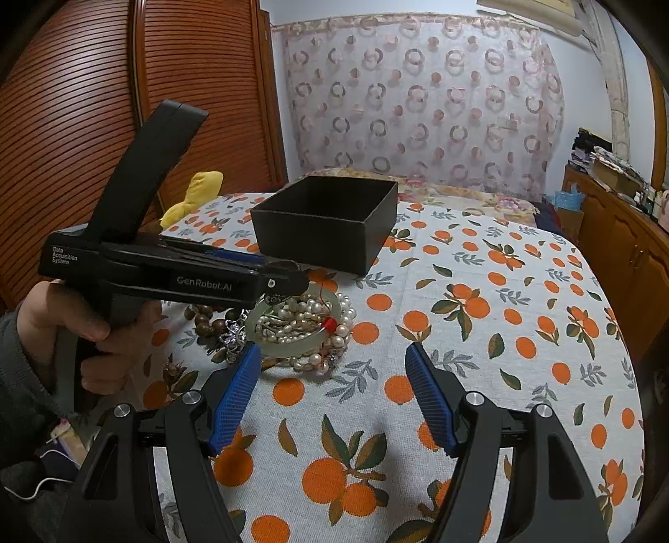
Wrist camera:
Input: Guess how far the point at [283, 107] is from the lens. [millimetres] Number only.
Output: 1876
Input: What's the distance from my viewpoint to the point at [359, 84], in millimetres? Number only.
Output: 1606
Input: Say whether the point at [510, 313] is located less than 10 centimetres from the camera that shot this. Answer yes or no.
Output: No
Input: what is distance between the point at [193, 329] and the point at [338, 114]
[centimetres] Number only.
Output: 218.7
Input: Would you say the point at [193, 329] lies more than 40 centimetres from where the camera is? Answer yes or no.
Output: No
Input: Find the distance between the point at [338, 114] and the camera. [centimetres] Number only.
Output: 183.3
